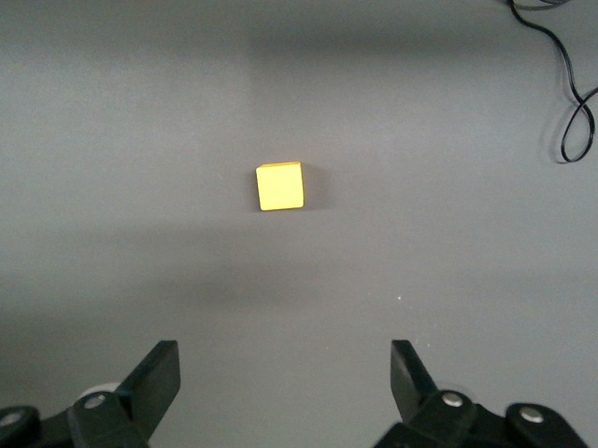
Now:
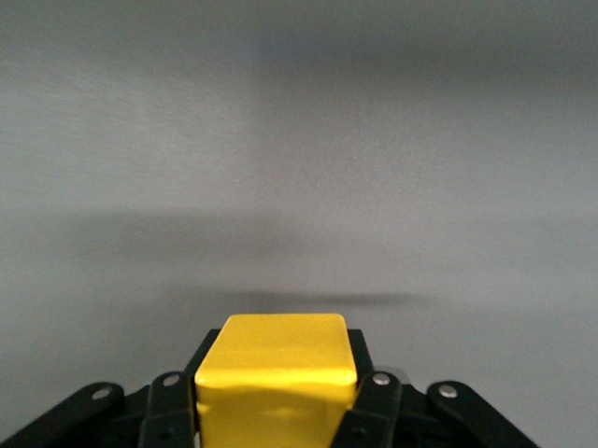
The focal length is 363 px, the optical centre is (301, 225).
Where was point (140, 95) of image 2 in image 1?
[190, 67]
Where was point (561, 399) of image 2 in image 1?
[414, 222]
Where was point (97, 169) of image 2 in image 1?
[170, 106]
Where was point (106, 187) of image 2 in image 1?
[175, 114]
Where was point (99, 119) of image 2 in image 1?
[171, 80]
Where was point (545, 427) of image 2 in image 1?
[407, 238]
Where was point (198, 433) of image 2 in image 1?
on the gripper
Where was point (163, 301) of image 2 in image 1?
[205, 173]
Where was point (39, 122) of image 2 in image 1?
[142, 83]
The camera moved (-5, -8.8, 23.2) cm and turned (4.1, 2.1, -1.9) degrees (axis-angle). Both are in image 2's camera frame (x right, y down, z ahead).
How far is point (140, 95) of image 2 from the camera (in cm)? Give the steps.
In image 1: (190, 67)
Lens distortion: small
Corrected for the turn = (190, 67) rotated by (-4.1, -2.1, 1.9) degrees = (183, 92)
Shift in x = 183 - 140 = 43 px
Pixels from centre = 183 - 301 = -118 px
Depth = (focal length * move right - pixels from centre * move ahead) / shift = (363 * (-5) - (-118) * 23.2) / 43 = (-1815 - (-2737.6)) / 43 = 922.6 / 43 = 21.5 cm
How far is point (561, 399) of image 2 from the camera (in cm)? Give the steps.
In image 1: (414, 222)
Lens distortion: small
Corrected for the turn = (414, 222) rotated by (-4.1, -2.1, 1.9) degrees = (399, 251)
Shift in x = 399 - 561 = -162 px
Pixels from centre = 399 - 301 = 98 px
Depth = (focal length * move right - pixels from centre * move ahead) / shift = (363 * (-5) - 98 * 23.2) / (-162) = (-1815 - 2273.6) / (-162) = -4088.6 / (-162) = 25.2 cm
